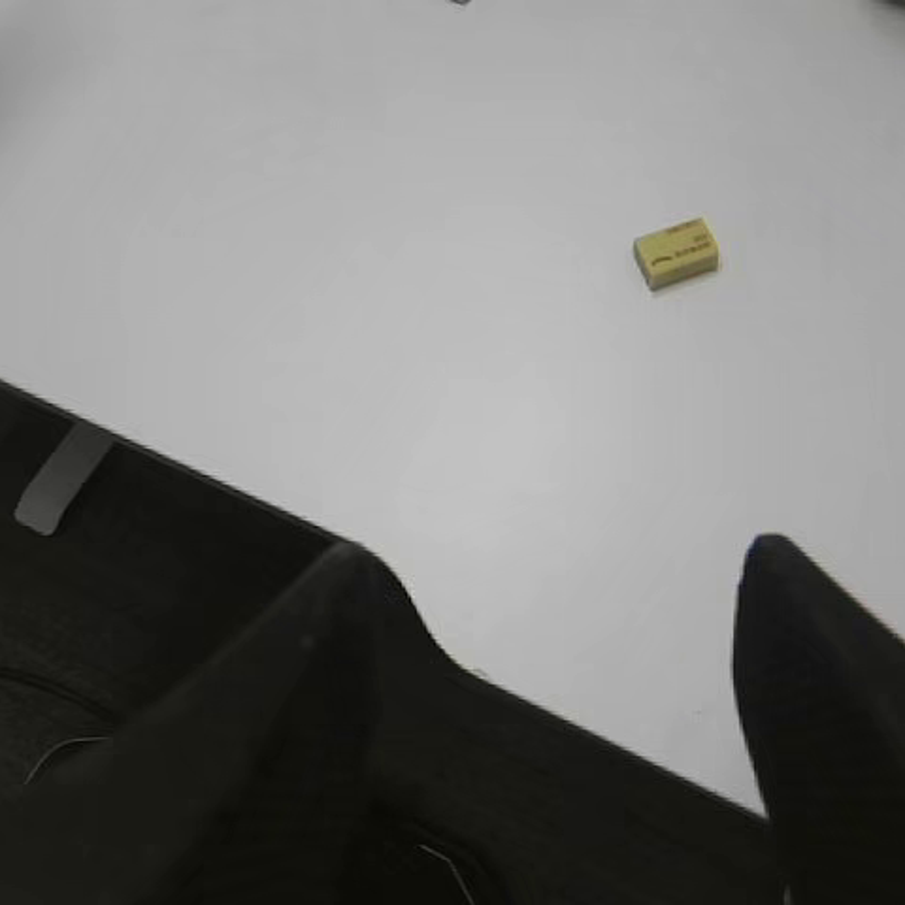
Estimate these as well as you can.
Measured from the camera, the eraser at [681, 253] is 38.7 cm away.
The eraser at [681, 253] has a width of 2.3 cm.
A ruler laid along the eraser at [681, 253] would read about 3.3 cm.
